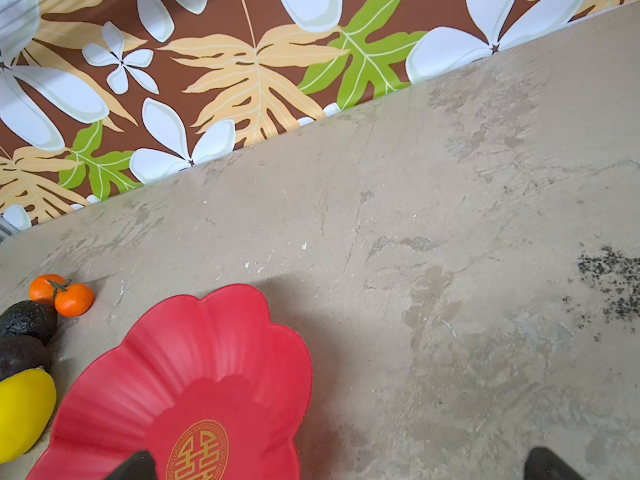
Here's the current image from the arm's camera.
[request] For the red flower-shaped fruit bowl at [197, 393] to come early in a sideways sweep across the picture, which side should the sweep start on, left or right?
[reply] Left
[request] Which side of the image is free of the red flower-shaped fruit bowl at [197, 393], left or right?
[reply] Right
